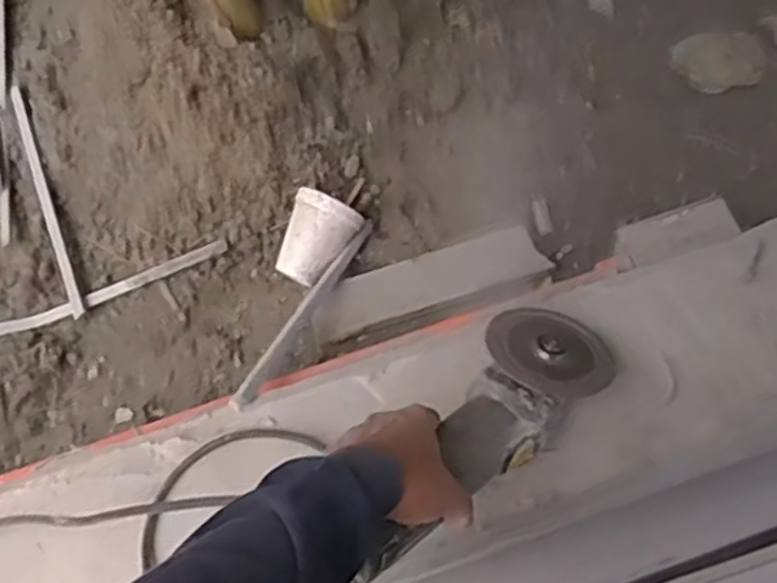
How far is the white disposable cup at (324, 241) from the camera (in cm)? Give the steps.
Edge pixels: (335, 198), (290, 278)
True size: about 10.0 cm
Apparent size = sqrt((335 - 290)^2 + (278 - 198)^2) = 92 px
Focal length: about 840 px
Distance = focal length * true size / apparent size = 840 * 10.0 / 92 = 91.3 cm
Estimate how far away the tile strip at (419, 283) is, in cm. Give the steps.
Edge pixels: (314, 320), (534, 245)
True size: about 24.6 cm
Apparent size = sqrt((534 - 314)^2 + (320 - 245)^2) = 232 px
Distance = focal length * true size / apparent size = 840 * 24.6 / 232 = 89.1 cm
